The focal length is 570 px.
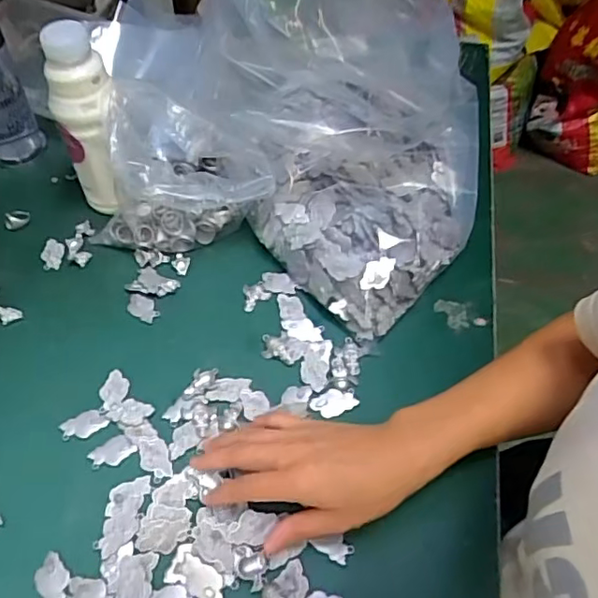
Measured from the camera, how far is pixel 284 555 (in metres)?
0.40

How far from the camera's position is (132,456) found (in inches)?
17.51

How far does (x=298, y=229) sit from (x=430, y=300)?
14.0cm

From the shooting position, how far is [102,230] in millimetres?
578

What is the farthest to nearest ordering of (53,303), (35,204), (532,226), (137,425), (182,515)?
(532,226), (35,204), (53,303), (137,425), (182,515)

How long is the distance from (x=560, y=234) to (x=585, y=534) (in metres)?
1.51

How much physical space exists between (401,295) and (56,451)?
1.047 feet

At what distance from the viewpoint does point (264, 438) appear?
41.3 cm

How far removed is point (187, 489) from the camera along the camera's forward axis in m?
0.43

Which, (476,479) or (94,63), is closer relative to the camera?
(476,479)

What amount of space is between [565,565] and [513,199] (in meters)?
1.52

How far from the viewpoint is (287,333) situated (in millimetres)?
519

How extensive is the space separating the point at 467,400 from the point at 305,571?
16.3cm

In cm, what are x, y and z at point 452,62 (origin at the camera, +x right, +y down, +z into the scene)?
(15.1, -23.4, 56.7)

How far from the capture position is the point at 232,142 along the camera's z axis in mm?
549

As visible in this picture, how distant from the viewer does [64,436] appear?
17.92 inches

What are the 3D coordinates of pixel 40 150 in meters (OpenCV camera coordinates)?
(-0.323, -0.186, 0.684)

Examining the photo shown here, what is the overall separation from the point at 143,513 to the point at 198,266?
0.24 meters

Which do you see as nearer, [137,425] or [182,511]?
[182,511]

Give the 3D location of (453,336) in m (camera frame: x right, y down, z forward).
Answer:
(0.136, 0.033, 0.519)

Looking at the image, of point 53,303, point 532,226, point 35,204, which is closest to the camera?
point 53,303

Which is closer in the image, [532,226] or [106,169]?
[106,169]

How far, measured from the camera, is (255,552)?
0.40 meters
